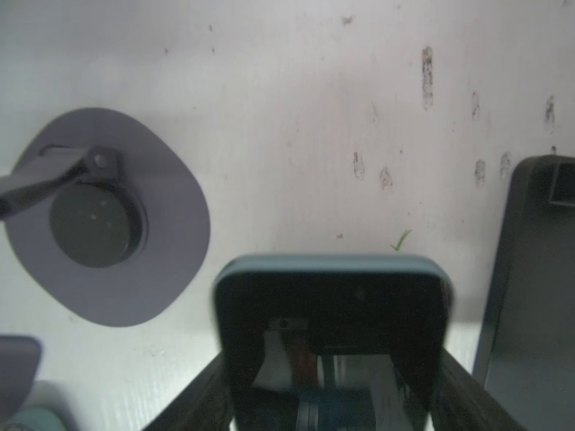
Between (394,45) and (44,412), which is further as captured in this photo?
(44,412)

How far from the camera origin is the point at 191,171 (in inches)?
4.38

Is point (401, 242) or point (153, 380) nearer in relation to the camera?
point (401, 242)

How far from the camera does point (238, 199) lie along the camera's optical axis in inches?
4.30

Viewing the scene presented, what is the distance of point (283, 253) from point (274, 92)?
0.064m

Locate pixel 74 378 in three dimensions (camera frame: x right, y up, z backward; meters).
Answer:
(-0.098, -0.072, -0.127)

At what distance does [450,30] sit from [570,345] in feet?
0.450

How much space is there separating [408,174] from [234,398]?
10.5 centimetres

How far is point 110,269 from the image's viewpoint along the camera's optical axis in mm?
118

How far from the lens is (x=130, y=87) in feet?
0.370

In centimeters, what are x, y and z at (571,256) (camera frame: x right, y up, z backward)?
(11.9, -1.6, -8.1)

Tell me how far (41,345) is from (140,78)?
0.399 ft

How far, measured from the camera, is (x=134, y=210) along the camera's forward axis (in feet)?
0.364

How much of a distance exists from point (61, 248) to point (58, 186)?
35mm

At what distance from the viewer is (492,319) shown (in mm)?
91

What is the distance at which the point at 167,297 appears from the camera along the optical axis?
11.6 centimetres

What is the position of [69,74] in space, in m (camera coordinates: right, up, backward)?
(-0.086, 0.053, -0.116)

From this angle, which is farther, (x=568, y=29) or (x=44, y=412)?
(x=44, y=412)

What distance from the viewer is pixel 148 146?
0.368 feet

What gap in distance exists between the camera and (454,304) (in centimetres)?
9.6

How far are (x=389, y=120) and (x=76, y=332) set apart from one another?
0.546ft
